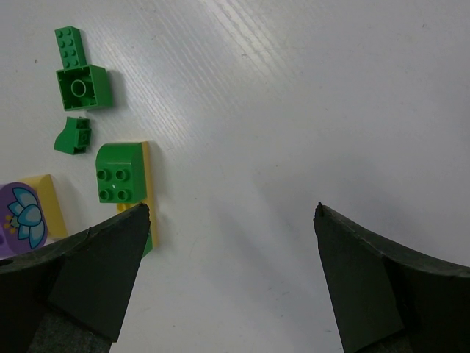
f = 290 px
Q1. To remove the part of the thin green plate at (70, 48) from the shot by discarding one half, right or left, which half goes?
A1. left

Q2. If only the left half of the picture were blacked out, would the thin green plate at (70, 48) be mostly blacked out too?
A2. yes

